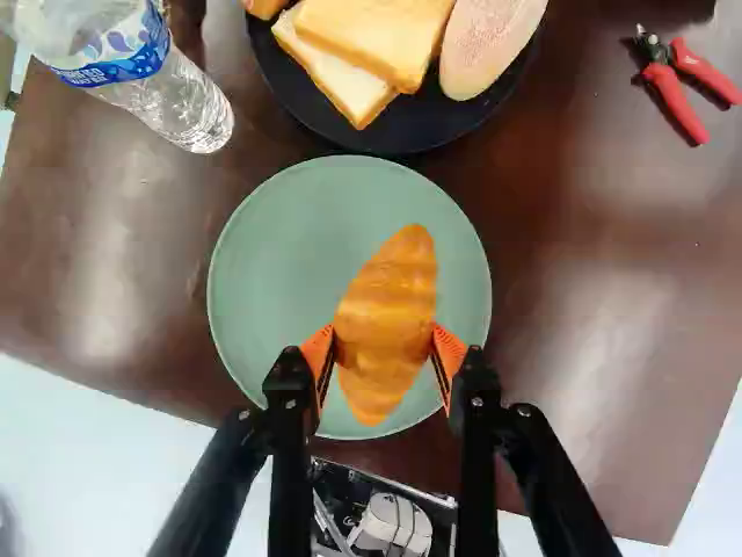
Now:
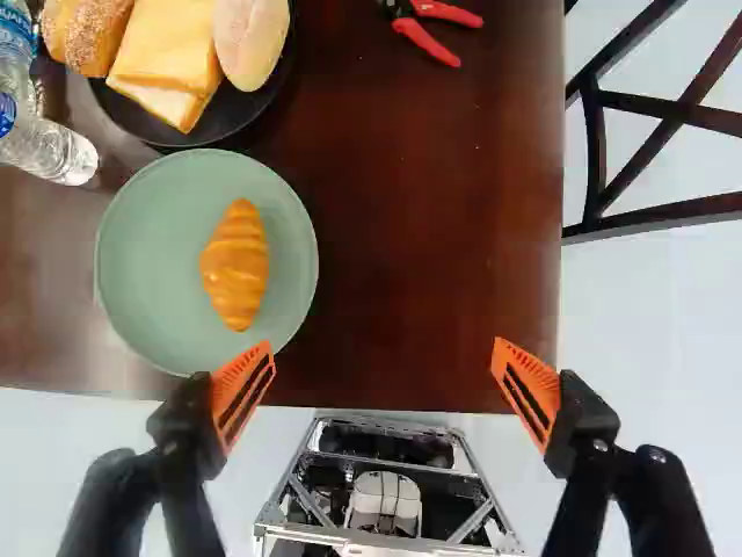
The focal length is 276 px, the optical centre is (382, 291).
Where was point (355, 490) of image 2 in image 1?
[368, 510]
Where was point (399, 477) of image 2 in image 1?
[414, 507]
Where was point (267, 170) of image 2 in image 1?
[454, 206]
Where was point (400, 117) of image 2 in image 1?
[621, 182]
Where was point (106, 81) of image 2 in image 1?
[272, 27]
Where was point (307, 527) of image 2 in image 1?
[326, 550]
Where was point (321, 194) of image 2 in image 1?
[501, 249]
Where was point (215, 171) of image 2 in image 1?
[390, 191]
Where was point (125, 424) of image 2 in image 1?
hidden
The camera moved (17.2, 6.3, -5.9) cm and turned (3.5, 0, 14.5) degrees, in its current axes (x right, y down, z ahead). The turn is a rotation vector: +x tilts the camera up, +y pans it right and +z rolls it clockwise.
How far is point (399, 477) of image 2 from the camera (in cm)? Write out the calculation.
Same point in image 1: (414, 507)
Lens distortion: small
Corrected for the turn = (414, 507) rotated by (-3.5, 0, -14.5) degrees = (474, 519)
Shift in x = 474 − 399 = 75 px
Pixels from centre = 474 − 382 = 92 px
Depth = (focal length × move right − pixels from centre × move ahead) ÷ shift = (276 × 17.2 − 92 × (-5.9)) ÷ 75 = (4747.2 − (-542.8)) ÷ 75 = 5290 ÷ 75 = 70.5 cm
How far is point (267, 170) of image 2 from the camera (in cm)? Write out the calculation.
Same point in image 1: (454, 206)
Lens distortion: small
Corrected for the turn = (454, 206) rotated by (-3.5, 0, -14.5) degrees = (432, 209)
Shift in x = 432 − 267 = 165 px
Pixels from centre = 432 − 382 = 50 px
Depth = (focal length × move right − pixels from centre × move ahead) ÷ shift = (276 × 17.2 − 50 × (-5.9)) ÷ 165 = (4747.2 − (-295)) ÷ 165 = 5042.2 ÷ 165 = 30.6 cm
